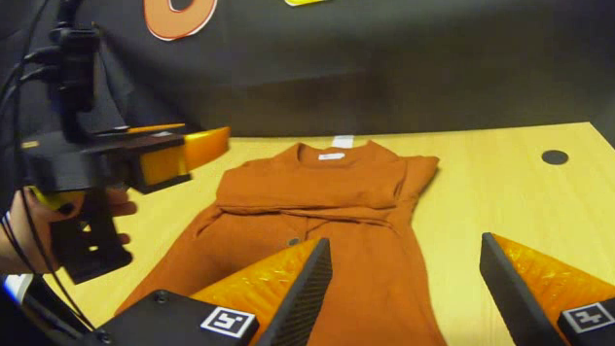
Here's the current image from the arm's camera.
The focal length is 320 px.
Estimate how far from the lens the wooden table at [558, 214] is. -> Close to 346 mm.
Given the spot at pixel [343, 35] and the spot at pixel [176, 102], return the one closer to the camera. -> The spot at pixel [343, 35] is closest.
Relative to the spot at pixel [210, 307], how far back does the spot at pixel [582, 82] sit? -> I'd say 332 mm.
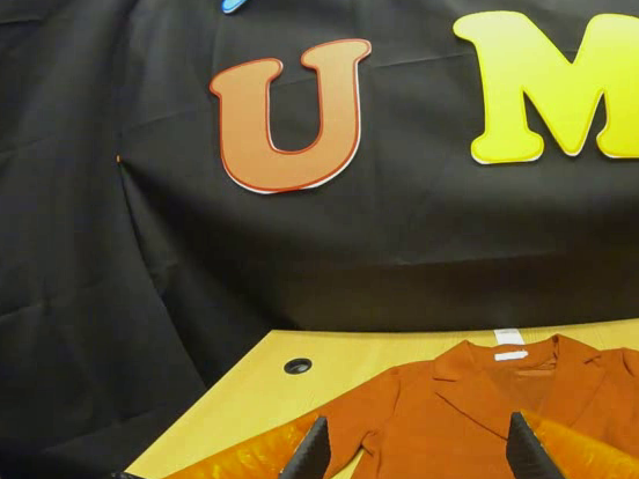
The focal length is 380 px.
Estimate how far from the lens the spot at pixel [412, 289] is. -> Close to 637 mm.
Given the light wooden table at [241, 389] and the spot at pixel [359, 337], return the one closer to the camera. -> The light wooden table at [241, 389] is closest.
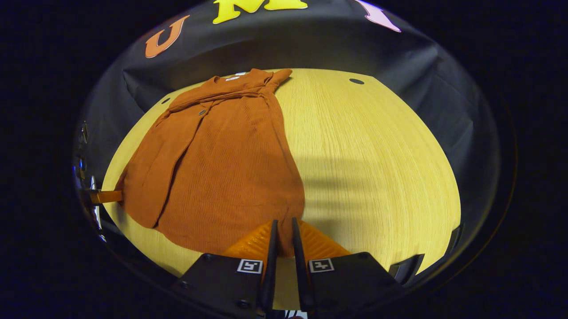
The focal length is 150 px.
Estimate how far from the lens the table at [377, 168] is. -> Close to 174 mm.
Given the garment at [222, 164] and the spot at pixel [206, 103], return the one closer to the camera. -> The garment at [222, 164] is closest.
